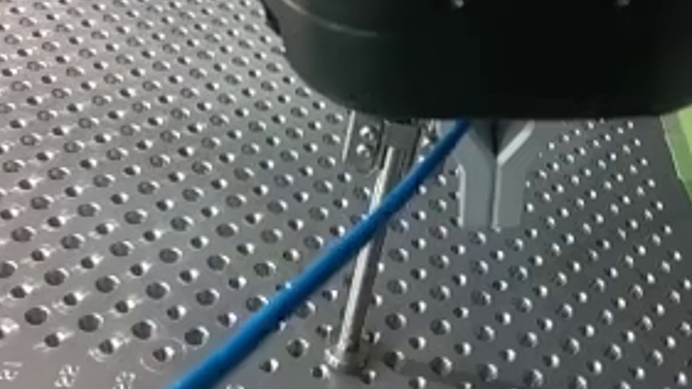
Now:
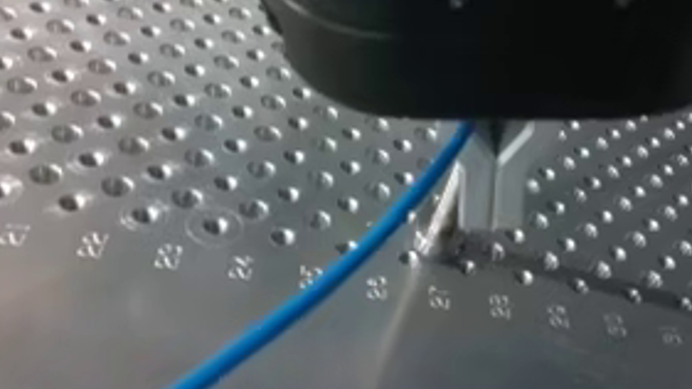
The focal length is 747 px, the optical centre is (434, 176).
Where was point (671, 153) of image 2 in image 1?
[583, 249]
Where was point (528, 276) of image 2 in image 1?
[421, 383]
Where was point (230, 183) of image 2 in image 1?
[180, 312]
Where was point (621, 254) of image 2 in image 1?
[511, 355]
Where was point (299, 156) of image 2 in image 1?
[241, 282]
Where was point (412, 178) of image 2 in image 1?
[337, 293]
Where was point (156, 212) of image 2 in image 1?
[118, 343]
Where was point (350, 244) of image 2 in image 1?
[272, 363]
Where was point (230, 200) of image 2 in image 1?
[177, 329]
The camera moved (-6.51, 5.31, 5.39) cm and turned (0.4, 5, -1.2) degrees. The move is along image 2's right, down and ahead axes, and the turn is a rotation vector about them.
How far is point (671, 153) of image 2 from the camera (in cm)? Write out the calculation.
In image 1: (583, 249)
Lens distortion: small
With the camera's turn undone = (583, 249) rotated by (-0.4, -5, 1.2) degrees = (515, 256)
Parallax in x = 515 - 671 = -156 px
Pixels from centre = 515 - 434 = 81 px
Depth = (focal length * move right - pixels from centre * move ahead) / parallax = (747 * (-6.51) - 81 * 5.39) / (-156) = (-4862.97 - 436.59) / (-156) = -5299.56 / (-156) = 34.0 cm
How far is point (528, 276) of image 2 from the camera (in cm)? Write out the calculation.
In image 1: (421, 383)
Lens distortion: small
With the camera's turn undone = (421, 383) rotated by (-0.4, -5, 1.2) degrees = (351, 389)
Parallax in x = 351 - 528 = -177 px
Pixels from centre = 351 - 434 = -83 px
Depth = (focal length * move right - pixels from centre * move ahead) / parallax = (747 * (-6.51) - (-83) * 5.39) / (-177) = (-4862.97 - (-447.37)) / (-177) = -4415.6 / (-177) = 24.9 cm
